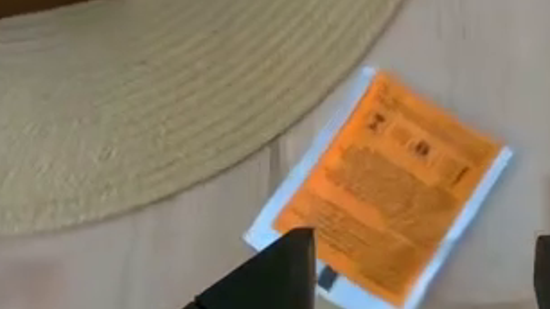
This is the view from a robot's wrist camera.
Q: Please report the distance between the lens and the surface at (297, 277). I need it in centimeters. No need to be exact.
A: 9cm, roughly.
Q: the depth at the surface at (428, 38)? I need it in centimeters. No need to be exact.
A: The depth is 22cm.
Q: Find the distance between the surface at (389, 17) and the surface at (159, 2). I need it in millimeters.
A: approx 90mm
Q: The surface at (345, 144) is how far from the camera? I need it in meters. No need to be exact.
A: The surface at (345, 144) sits about 0.22m away.
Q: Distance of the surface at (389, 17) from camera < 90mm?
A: No.
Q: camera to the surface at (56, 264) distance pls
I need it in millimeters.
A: Roughly 233mm from the viewpoint.
